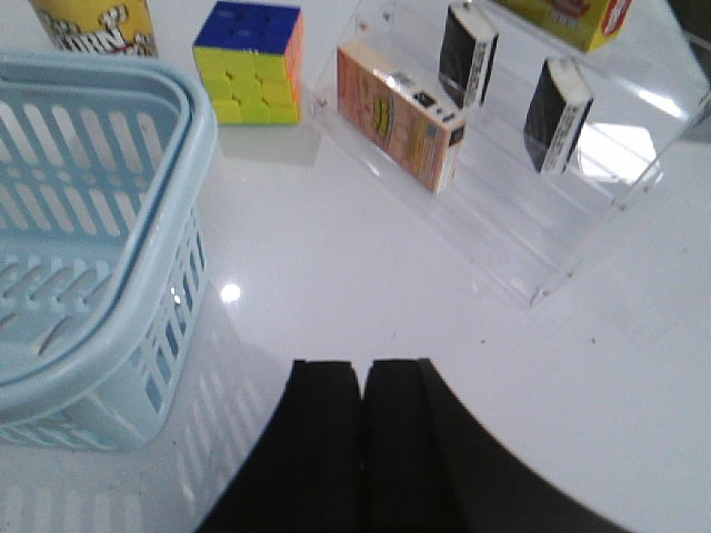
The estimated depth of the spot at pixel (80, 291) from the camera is four hundred forty-five millimetres.
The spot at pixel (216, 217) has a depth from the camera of five hundred four millimetres.
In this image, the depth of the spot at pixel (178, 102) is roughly three hundred twenty-seven millimetres.
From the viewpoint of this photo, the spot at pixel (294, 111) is five hundred sixty-four millimetres away.
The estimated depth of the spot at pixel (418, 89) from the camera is four hundred eighty-four millimetres.
